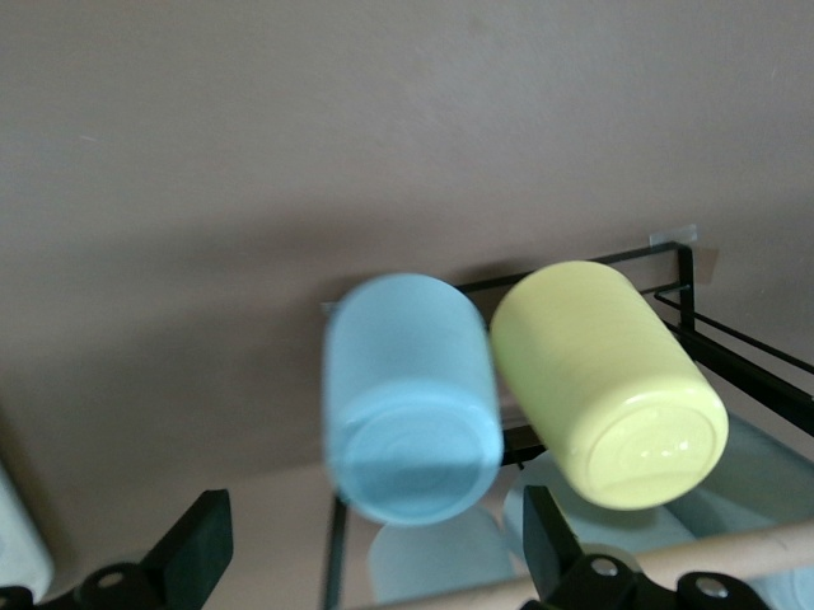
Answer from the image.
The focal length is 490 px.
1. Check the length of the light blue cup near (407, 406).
10.8 cm.
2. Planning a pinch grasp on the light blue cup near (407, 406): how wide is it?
6.7 cm.
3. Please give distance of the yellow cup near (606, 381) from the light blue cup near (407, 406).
6.7 cm.
